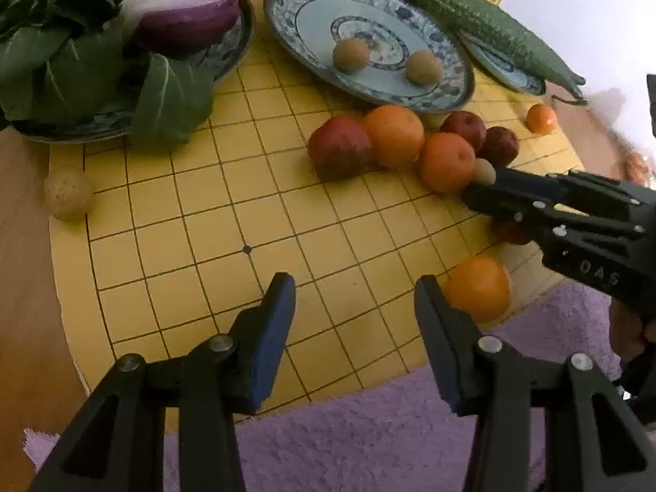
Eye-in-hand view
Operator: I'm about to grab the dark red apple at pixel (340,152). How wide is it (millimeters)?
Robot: 29 mm.
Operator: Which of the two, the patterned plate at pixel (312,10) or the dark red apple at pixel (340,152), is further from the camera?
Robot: The patterned plate.
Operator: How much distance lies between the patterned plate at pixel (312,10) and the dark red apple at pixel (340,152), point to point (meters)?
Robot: 0.150 m.
